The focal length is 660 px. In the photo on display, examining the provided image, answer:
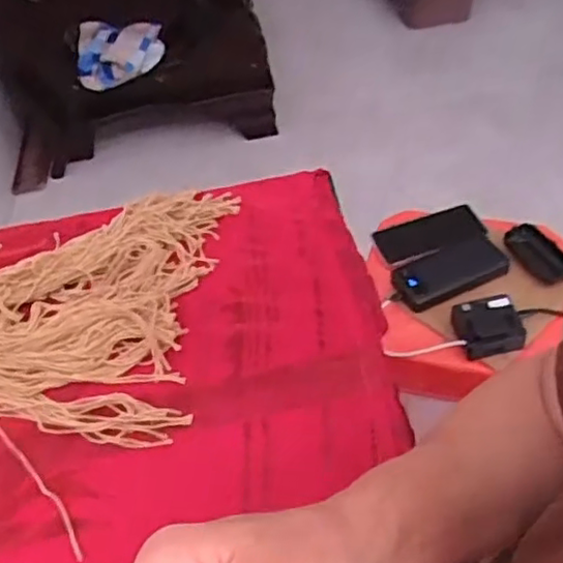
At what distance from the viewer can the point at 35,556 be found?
40.0 cm

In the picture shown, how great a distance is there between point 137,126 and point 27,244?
148.2cm

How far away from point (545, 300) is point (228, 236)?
0.512m

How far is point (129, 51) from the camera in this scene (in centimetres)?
185.3

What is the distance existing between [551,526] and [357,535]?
92 millimetres

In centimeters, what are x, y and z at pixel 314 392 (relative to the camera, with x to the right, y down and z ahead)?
(2.2, 7.6, 45.2)

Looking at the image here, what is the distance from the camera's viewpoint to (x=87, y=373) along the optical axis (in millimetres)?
490

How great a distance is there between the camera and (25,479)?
441 millimetres

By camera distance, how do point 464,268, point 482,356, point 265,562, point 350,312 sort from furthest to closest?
point 464,268
point 482,356
point 350,312
point 265,562

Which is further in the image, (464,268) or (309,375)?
(464,268)

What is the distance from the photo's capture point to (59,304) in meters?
0.540

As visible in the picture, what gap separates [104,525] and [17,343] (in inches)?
6.54

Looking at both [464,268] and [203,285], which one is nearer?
[203,285]

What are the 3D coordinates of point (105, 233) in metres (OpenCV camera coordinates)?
(-0.150, -0.041, 0.564)

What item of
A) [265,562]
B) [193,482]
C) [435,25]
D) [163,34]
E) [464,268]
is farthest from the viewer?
[435,25]

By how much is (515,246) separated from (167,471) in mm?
691

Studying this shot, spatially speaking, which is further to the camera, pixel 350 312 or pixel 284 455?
pixel 350 312

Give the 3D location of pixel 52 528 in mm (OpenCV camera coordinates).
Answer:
(-143, 154, 413)

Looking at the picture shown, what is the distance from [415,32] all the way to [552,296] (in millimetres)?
1607

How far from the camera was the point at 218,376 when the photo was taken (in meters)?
0.472

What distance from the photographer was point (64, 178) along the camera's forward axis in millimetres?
2028

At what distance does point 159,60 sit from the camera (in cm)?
192.9

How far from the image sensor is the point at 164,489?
1.383ft
